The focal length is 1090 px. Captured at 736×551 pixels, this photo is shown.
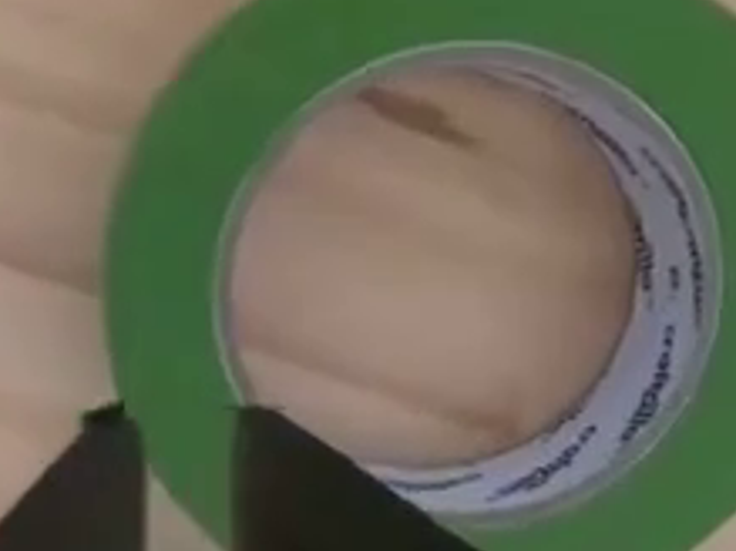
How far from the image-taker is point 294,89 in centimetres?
16.0

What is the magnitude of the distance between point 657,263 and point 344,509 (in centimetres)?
13.4

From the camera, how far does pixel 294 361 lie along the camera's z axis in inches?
8.28

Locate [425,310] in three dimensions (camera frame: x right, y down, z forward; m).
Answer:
(0.010, 0.007, 0.214)

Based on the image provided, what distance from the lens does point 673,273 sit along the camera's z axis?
19.7cm

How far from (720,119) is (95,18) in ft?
0.339

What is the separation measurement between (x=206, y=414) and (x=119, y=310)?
20 mm

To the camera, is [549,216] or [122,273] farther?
[549,216]

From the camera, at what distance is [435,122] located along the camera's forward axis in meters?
0.210

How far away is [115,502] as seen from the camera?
3.13 inches

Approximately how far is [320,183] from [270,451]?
4.61 inches

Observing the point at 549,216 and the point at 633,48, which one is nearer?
the point at 633,48

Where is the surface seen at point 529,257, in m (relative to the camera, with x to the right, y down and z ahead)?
(0.028, -0.003, 0.217)

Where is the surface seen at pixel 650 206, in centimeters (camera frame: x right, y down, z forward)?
(4.5, -1.2, 20.0)

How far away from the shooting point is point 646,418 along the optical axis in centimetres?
18.6

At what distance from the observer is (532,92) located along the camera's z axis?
8.34 inches

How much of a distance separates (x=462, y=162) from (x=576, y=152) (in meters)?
0.021

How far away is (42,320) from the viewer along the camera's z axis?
199mm

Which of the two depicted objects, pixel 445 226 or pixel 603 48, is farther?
pixel 445 226

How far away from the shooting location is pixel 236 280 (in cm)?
20.6

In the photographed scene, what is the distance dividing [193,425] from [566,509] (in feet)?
0.192
